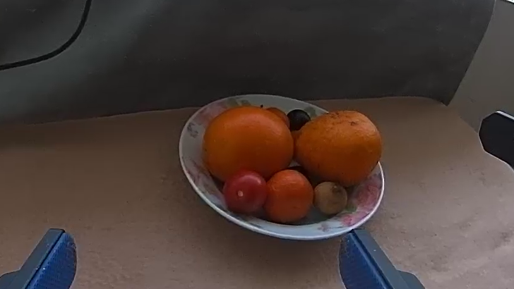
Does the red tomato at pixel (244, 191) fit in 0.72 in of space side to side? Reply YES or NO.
NO
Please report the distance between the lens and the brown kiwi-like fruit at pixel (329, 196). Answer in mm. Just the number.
282
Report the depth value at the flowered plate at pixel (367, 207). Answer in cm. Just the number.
28.5
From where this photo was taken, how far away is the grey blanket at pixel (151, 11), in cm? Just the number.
29.9
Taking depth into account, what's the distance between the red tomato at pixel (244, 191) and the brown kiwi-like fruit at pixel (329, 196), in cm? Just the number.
7.0
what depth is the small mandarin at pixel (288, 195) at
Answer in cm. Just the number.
27.7
